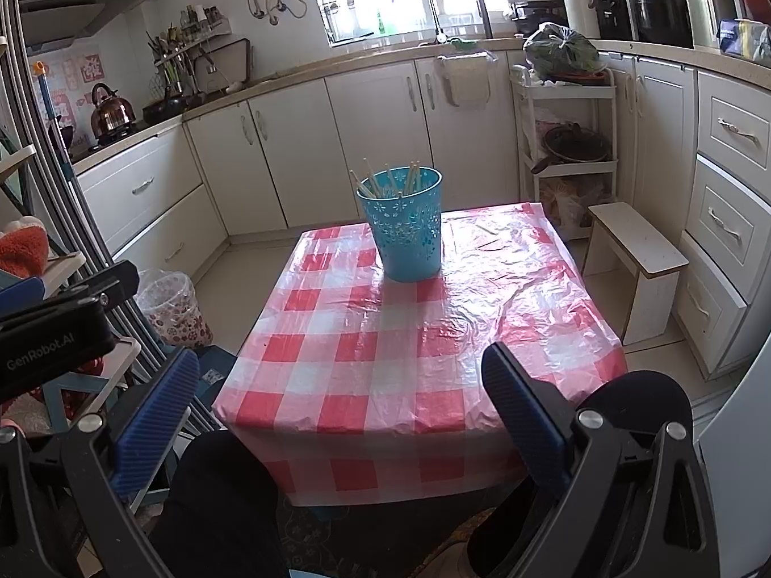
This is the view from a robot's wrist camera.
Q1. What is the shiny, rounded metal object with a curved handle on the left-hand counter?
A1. A kettle.

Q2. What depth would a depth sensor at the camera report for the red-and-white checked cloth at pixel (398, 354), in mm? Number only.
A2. 438

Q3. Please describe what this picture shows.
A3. The picture shows a kitchen with white cabinets, in which a blue perforated container holding several sticks stands on a table with a red-and-white checked cover, with two gripper arms in the foreground.

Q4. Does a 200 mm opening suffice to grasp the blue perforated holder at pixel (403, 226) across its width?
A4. yep

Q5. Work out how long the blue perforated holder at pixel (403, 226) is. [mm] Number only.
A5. 198

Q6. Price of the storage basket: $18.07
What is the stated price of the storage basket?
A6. $18.07

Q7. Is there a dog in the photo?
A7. No, there is not.

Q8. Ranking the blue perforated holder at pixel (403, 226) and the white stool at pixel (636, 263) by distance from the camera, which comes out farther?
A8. white stool

